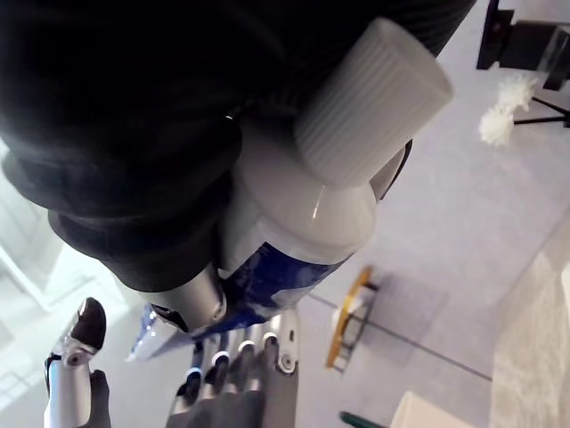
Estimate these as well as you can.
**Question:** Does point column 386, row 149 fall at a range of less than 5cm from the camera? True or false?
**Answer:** false

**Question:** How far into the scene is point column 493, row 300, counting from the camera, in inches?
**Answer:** 21in

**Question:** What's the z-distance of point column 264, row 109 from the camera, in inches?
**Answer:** 3in

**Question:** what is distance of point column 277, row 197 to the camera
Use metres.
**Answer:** 0.08m

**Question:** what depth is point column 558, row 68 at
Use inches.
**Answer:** 11in

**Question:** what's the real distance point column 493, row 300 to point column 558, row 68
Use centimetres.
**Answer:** 42cm

